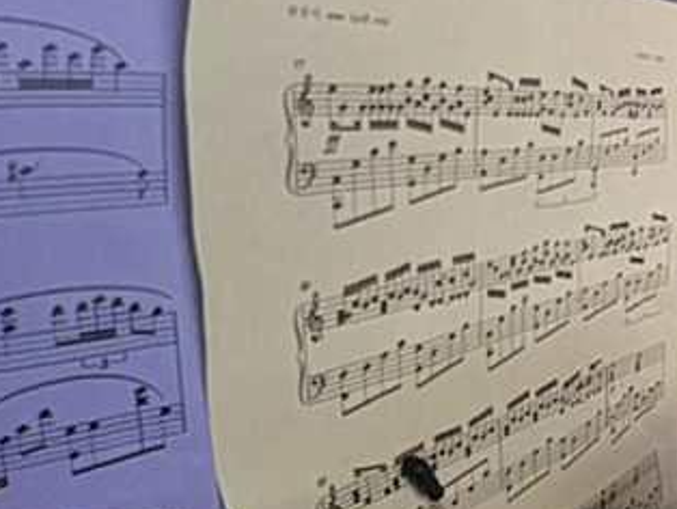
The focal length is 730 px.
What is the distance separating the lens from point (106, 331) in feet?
0.43

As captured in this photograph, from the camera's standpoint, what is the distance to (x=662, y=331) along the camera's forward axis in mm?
255

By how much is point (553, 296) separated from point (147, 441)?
0.13 m

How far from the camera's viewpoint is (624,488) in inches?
9.65

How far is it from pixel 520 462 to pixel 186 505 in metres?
0.11

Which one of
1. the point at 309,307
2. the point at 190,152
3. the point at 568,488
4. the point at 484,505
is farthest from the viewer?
the point at 568,488

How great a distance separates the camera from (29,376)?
0.12m

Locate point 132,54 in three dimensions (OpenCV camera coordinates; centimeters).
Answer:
(-3.9, -3.7, 12.9)

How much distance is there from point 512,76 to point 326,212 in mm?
71

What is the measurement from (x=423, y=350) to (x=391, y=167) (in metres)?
0.05

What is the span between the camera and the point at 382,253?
0.17m

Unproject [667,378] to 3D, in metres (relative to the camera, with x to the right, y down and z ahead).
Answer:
(0.128, 0.049, 0.261)

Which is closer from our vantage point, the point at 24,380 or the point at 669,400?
the point at 24,380

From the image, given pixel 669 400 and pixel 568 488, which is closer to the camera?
pixel 568 488

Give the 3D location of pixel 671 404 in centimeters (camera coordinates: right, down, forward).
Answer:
(13.3, 6.1, 26.6)

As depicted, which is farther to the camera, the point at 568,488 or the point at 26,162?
the point at 568,488

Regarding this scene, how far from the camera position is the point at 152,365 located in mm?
138

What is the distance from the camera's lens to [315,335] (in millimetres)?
159

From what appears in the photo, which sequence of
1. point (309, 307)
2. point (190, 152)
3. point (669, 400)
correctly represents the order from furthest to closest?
point (669, 400), point (309, 307), point (190, 152)

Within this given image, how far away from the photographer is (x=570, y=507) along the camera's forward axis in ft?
0.73

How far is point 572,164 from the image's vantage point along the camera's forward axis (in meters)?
0.21

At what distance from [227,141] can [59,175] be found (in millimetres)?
35

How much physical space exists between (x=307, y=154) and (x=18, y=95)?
0.203 ft
